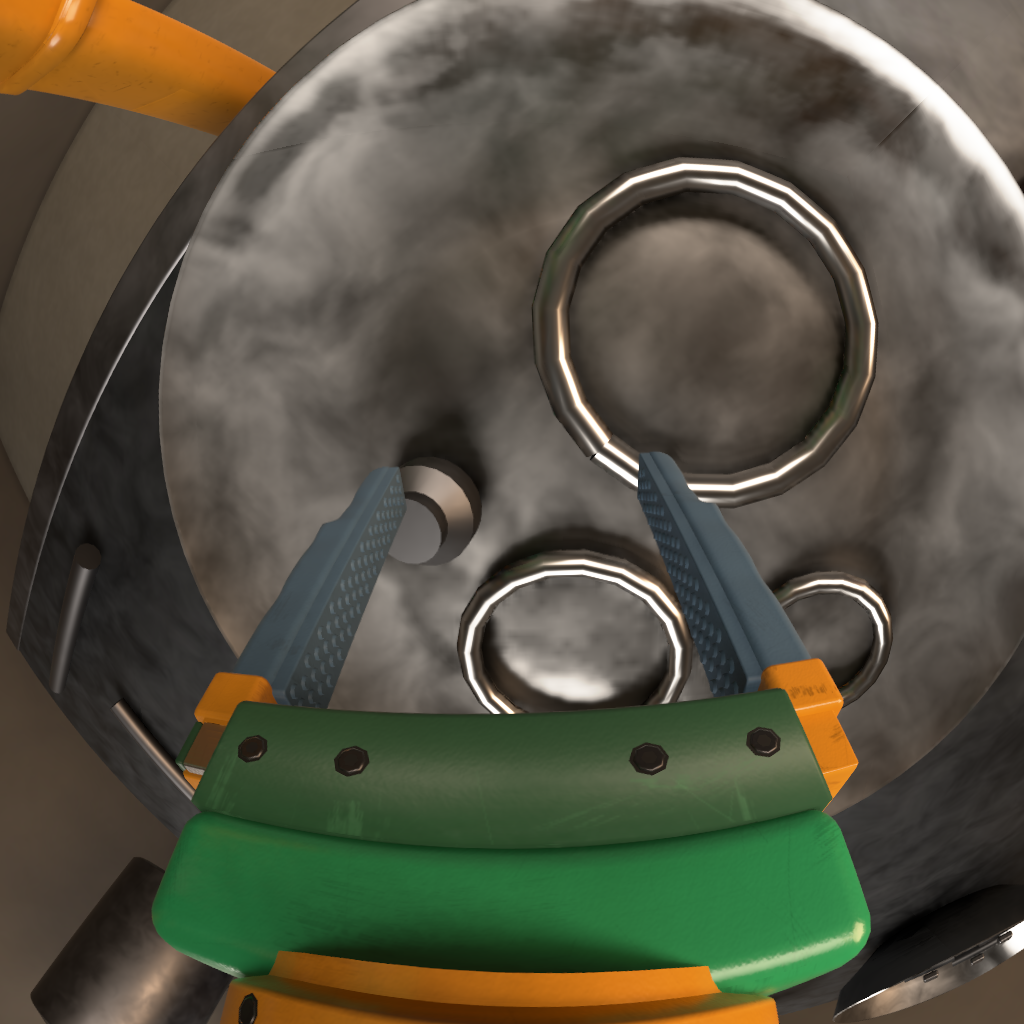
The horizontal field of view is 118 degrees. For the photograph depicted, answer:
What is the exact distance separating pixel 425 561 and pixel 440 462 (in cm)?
4.8

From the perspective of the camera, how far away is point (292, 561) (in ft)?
0.87

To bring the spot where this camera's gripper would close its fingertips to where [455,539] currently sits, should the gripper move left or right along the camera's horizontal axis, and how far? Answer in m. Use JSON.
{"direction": "left", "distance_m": 0.029}

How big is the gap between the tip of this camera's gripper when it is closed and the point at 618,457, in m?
0.06

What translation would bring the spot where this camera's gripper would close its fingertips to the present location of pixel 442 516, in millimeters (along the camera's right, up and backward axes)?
(-34, -13, -53)

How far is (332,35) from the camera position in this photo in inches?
6.65

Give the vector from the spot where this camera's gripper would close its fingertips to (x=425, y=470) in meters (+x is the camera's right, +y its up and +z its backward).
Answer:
(-0.042, 0.009, -0.058)

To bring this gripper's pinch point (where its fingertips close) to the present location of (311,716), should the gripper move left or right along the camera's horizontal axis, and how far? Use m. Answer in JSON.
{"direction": "left", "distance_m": 0.031}

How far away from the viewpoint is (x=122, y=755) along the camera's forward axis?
1.707ft

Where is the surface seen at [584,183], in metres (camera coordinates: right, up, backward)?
(0.031, 0.142, -0.180)

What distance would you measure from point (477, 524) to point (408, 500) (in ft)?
0.13

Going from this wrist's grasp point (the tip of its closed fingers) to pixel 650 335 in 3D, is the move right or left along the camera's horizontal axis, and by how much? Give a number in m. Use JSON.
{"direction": "right", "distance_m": 0.058}

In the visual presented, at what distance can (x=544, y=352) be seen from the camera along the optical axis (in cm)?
19.6

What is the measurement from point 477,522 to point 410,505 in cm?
3.9

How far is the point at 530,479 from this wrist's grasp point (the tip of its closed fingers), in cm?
6.8

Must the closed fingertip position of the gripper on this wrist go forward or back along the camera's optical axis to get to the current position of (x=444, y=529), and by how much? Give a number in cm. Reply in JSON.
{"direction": "forward", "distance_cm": 5.3}

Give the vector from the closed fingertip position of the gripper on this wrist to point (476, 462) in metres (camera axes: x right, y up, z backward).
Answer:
(-0.020, 0.013, -0.070)

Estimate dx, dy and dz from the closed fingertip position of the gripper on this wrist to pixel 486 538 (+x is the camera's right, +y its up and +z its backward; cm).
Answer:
(-1.6, -2.4, -8.3)

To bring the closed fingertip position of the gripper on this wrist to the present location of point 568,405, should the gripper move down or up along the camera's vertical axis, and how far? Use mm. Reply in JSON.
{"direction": "up", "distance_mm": 34}

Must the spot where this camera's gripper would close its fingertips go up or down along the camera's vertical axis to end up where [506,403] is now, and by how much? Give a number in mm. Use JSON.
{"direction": "up", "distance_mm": 39}
